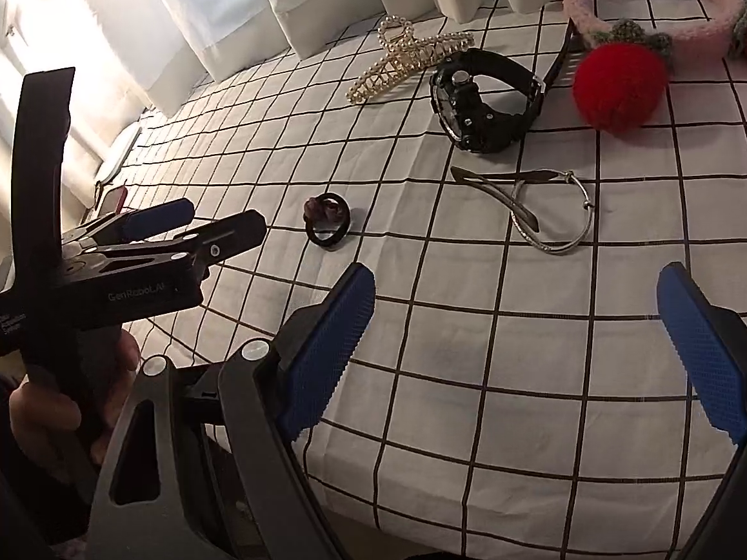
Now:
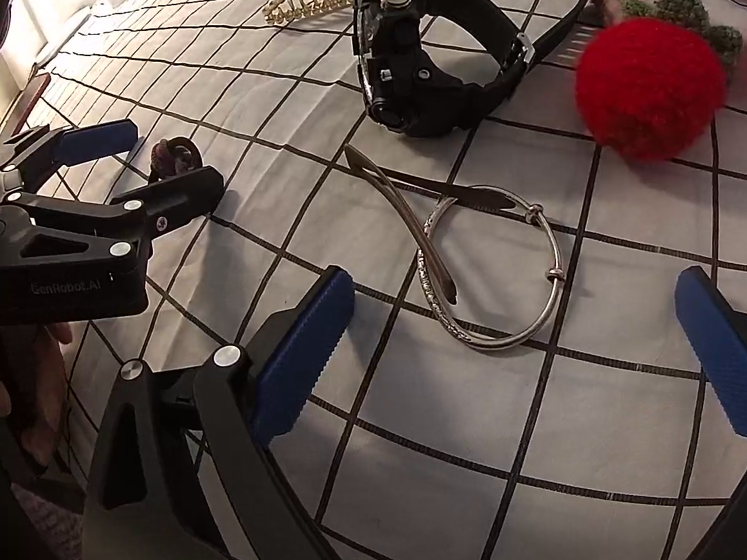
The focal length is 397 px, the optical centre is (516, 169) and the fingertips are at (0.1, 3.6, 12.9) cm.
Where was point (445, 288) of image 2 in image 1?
[530, 227]
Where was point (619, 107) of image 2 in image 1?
[601, 107]
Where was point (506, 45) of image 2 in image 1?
[527, 84]
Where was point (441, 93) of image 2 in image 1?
[500, 124]
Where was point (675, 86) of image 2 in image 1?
[631, 84]
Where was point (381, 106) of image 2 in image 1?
[468, 139]
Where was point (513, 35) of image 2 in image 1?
[530, 78]
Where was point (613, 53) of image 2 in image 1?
[591, 74]
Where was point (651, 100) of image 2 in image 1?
[619, 97]
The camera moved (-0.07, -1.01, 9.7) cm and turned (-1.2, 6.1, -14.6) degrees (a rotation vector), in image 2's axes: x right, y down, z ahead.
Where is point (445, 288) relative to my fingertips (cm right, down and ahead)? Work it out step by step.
In image 1: (530, 227)
Lens distortion: small
With the camera's turn undone = (530, 227) rotated by (1.2, -6.1, 14.6) degrees = (474, 215)
Disparity in y = 215 - 288 = -73 px
Pixels from centre = 215 - 169 = 46 px
Depth = (focal length * move down - pixels from centre * move ahead) / disparity = (397 * (-1.01) - 46 * 9.7) / (-73) = (-400.97 - 446.2) / (-73) = -847.17 / (-73) = 11.6 cm
Right of the camera ~ -2.2 cm
Down from the camera ~ 3.6 cm
From the fingertips = (right, down, depth) - fingertips = (-2.2, 3.6, 11.6) - (0.1, 3.6, 12.9) = (-2.3, 0.0, -1.3) cm
Between the fingers? maybe
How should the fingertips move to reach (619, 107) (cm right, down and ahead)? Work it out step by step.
In image 1: (601, 107)
Lens distortion: small
With the camera's turn undone = (601, 107) rotated by (1.2, -6.1, 14.6) degrees = (572, 118)
Disparity in x = 572 - 619 = -47 px
Pixels from centre = 572 - 516 = 56 px
Depth = (focal length * move right - pixels from centre * move ahead) / disparity = (397 * (-0.07) - 56 * 9.7) / (-47) = (-27.79 - 543.2) / (-47) = -570.99 / (-47) = 12.1 cm
Right of the camera ~ 3.3 cm
Down from the camera ~ -1.9 cm
From the fingertips = (right, down, depth) - fingertips = (3.3, -1.9, 12.1) - (0.1, 3.6, 12.9) = (3.2, -5.5, -0.8) cm
Between the fingers? no
